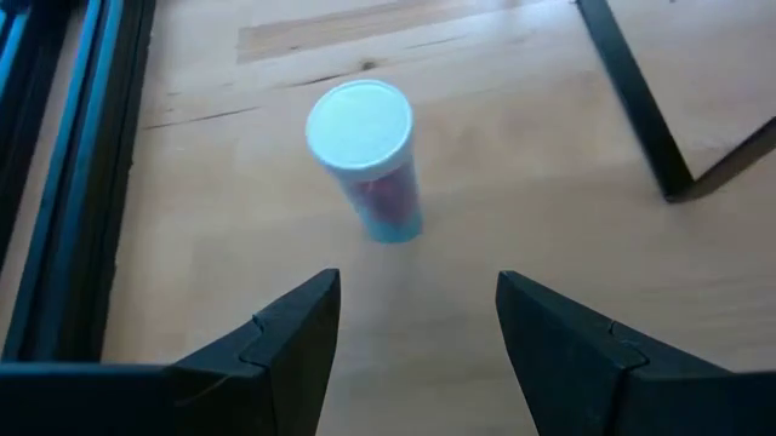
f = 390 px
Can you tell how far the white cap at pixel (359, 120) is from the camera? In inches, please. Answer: 4
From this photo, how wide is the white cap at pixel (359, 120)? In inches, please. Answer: 1
